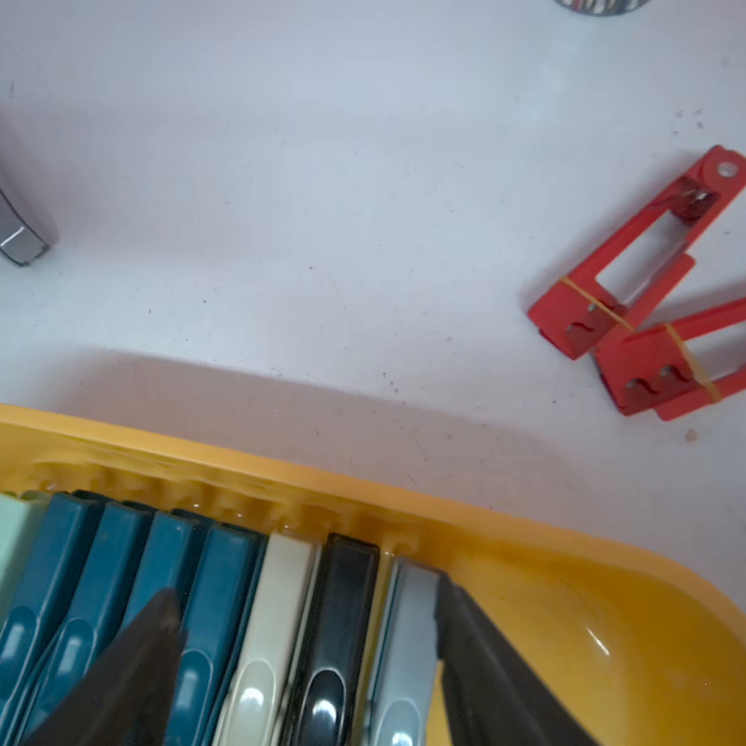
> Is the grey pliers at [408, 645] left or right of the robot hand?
right
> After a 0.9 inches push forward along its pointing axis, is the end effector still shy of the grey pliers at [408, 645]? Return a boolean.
true
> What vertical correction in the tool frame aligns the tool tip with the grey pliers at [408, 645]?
3.8 inches down
